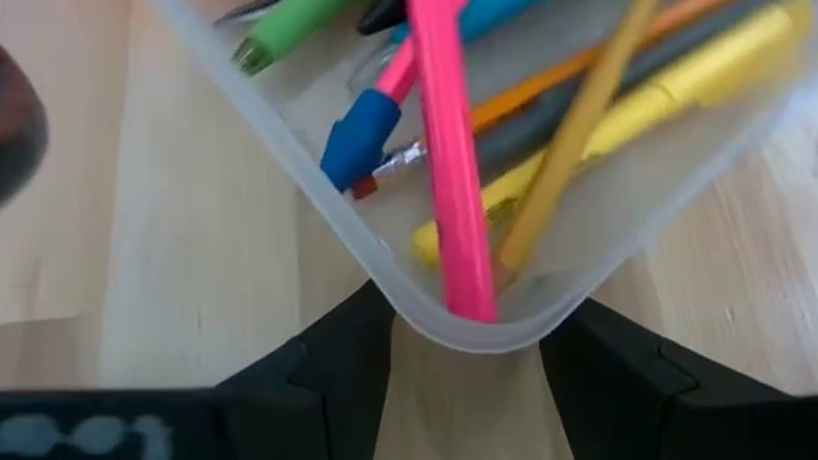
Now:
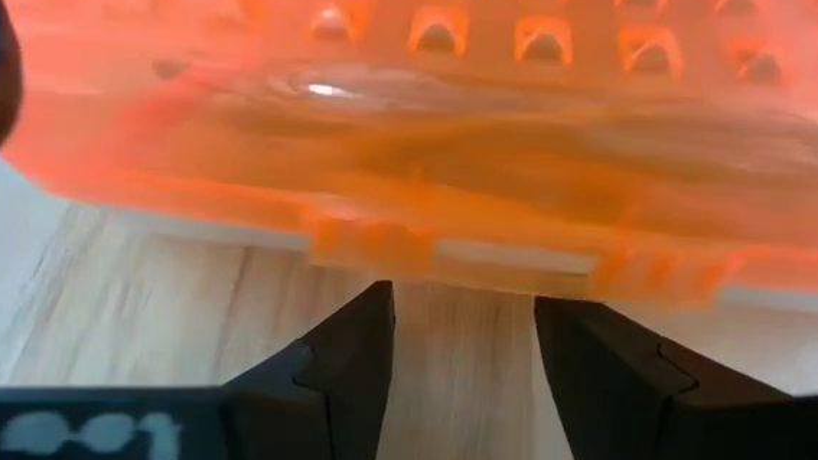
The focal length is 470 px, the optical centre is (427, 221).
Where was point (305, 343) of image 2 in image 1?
on the gripper
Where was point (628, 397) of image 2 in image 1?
on the gripper
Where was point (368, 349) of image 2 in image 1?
on the gripper
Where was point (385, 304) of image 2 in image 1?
on the gripper
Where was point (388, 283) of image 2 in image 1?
on the gripper
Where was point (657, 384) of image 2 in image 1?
on the gripper
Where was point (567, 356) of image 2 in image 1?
on the gripper
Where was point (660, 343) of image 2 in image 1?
on the gripper
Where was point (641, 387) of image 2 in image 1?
on the gripper
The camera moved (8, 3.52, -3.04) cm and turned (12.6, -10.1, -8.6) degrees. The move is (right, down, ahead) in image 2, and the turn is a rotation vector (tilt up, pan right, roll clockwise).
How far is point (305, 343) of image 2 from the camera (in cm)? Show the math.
Same point in image 1: it moves with the camera, so can't triangulate
Depth by eye ≈ 7.2 cm
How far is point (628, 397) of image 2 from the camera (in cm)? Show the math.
Same point in image 1: it moves with the camera, so can't triangulate
Depth by eye ≈ 6.7 cm
